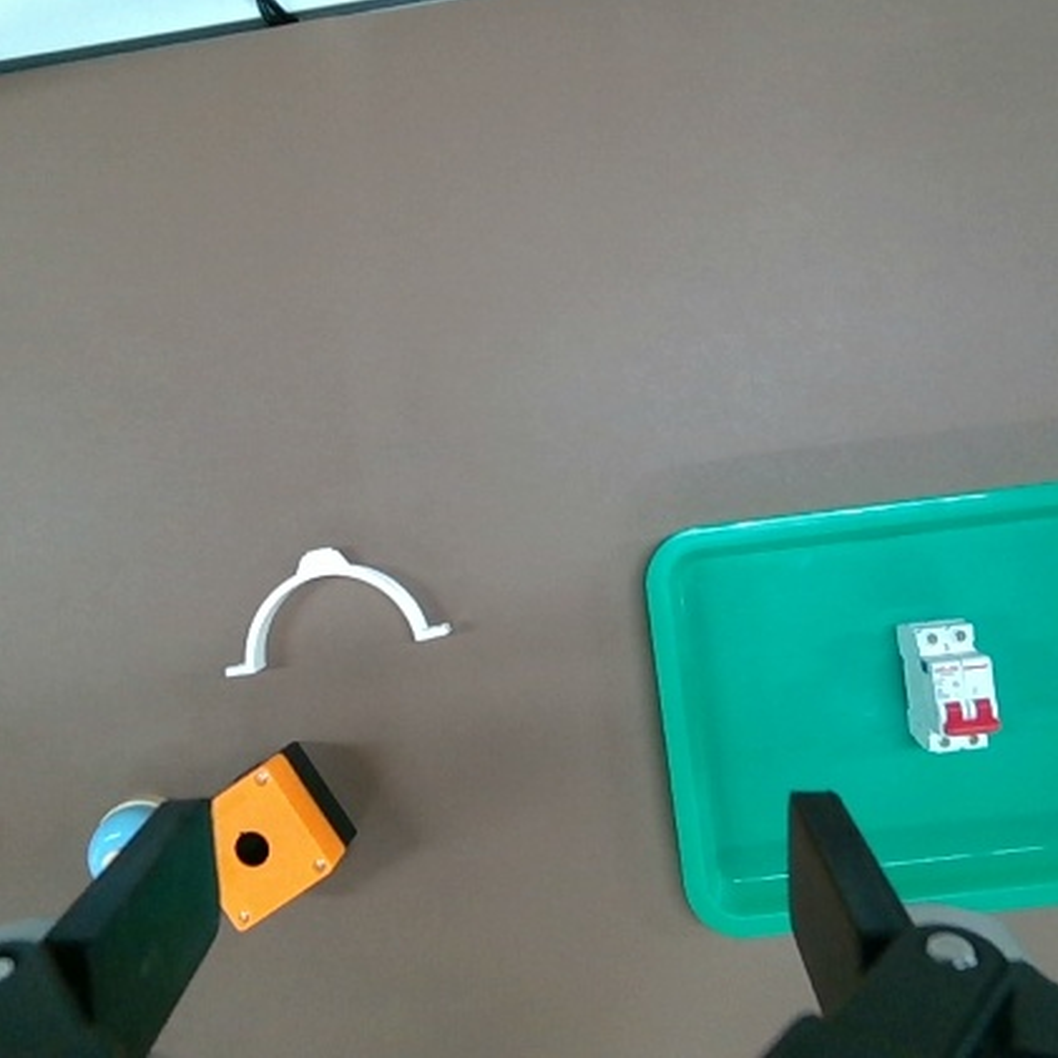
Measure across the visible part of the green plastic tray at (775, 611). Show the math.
Real size ≈ 25.8 cm
Opposite edges: (903, 503), (953, 902)
Size in pixels = sqrt((953 - 903)^2 + (902 - 503)^2) = 402 px
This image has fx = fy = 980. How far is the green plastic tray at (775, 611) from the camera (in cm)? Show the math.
Depth = focal length * real size / size in pixels = 980 * 25.8 / 402 = 62.9 cm
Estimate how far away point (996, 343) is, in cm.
64.4
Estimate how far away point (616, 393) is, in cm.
65.5
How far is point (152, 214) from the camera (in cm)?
67.2
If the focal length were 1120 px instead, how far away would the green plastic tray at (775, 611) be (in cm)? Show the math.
Depth = focal length * real size / size in pixels = 1120 * 25.8 / 402 = 71.9 cm
